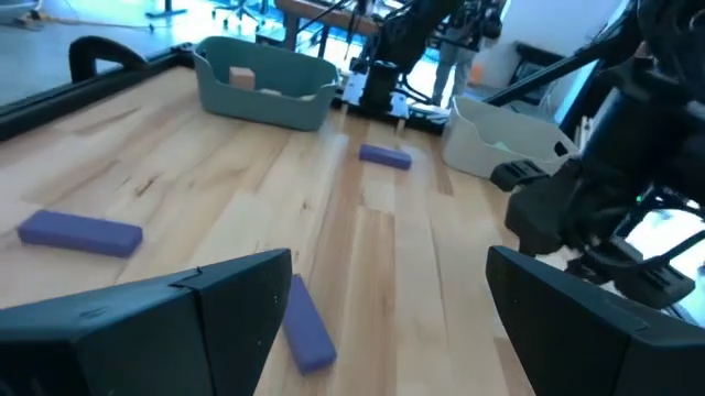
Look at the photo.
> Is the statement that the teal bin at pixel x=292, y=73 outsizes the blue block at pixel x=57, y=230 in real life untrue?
no
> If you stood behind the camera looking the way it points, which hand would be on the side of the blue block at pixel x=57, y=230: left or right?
left
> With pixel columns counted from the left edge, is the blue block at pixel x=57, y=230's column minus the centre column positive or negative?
negative
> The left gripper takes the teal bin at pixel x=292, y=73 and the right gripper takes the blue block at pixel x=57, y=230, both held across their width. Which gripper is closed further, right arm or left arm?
right arm
